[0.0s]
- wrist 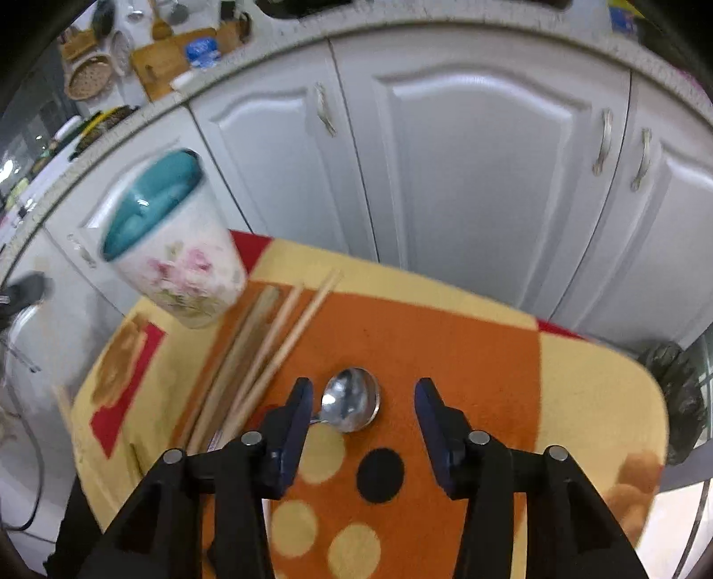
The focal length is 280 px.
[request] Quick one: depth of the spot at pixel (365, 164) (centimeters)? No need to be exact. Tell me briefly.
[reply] That's 46cm.
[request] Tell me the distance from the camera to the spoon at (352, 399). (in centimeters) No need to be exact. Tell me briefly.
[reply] Somewhere near 15cm.
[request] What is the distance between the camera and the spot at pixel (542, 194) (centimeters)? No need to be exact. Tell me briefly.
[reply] Close to 33cm.
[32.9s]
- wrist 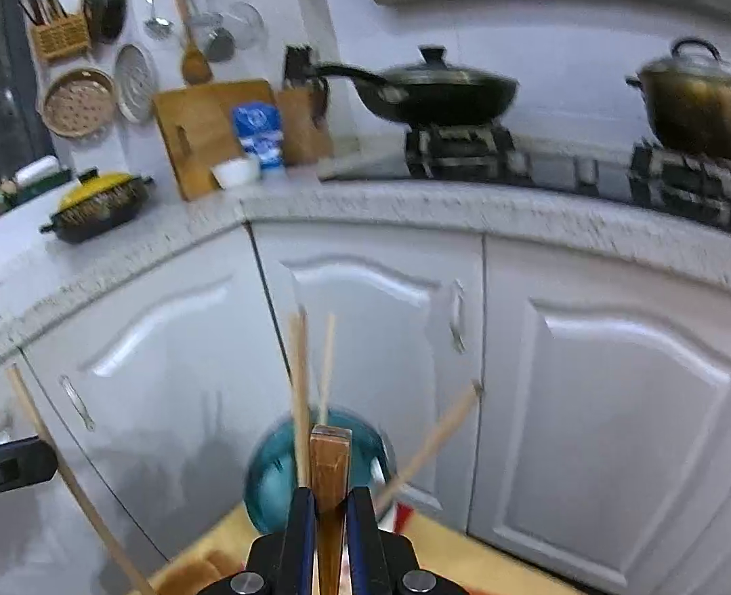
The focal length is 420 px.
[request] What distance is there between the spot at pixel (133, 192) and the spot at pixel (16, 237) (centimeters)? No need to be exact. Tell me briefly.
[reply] Roughly 36cm.
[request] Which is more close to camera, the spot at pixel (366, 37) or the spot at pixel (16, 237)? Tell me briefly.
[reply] The spot at pixel (16, 237) is closer to the camera.
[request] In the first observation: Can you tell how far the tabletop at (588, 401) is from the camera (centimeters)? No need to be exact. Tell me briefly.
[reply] It's roughly 13cm from the lens.
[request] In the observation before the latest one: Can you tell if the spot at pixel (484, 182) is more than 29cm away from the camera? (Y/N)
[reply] Y
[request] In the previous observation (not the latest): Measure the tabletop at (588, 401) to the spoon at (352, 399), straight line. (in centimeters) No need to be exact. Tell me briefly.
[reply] roughly 16cm
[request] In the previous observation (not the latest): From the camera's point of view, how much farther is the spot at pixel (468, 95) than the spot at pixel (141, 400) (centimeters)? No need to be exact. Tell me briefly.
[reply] Just about 7cm.
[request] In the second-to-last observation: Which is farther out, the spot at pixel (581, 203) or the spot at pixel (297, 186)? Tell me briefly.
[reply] The farther one is the spot at pixel (297, 186).
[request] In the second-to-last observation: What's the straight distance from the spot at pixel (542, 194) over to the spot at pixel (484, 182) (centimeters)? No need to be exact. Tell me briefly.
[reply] Looks like 10cm.
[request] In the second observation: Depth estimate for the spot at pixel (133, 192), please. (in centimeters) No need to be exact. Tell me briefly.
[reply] That's 86cm.
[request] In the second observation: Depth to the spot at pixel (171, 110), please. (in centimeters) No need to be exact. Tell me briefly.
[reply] Roughly 83cm.
